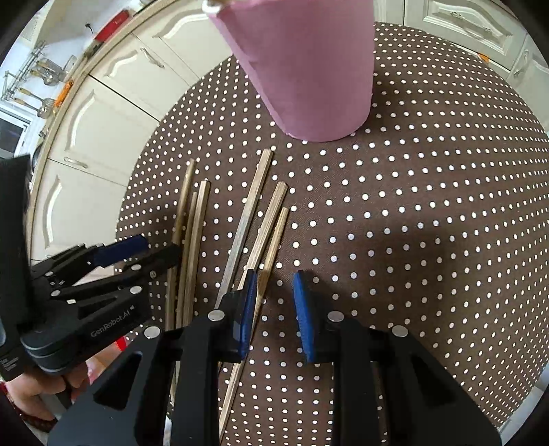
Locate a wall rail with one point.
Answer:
(23,72)

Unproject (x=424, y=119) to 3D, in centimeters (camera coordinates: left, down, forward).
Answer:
(-11.2, -7.8, 11.3)

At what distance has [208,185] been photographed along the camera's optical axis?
156mm

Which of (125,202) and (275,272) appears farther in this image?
(125,202)

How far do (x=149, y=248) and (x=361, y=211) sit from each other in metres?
0.18

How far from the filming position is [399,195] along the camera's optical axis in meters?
0.11

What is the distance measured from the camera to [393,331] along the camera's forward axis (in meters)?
0.07

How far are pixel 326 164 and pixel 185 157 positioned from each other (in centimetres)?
12.2

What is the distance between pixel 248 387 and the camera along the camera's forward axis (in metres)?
0.12

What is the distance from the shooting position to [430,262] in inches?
3.99

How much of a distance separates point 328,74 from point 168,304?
0.629 feet

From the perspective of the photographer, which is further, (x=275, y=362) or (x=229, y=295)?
(x=275, y=362)

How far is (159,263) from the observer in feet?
0.38

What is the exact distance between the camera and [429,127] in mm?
111

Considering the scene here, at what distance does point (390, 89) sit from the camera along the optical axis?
4.90 inches

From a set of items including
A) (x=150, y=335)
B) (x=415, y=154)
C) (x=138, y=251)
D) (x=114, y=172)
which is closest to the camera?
(x=150, y=335)

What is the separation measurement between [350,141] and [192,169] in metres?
0.12

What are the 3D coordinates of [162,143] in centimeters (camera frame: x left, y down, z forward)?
(11.6, -8.5, 19.0)
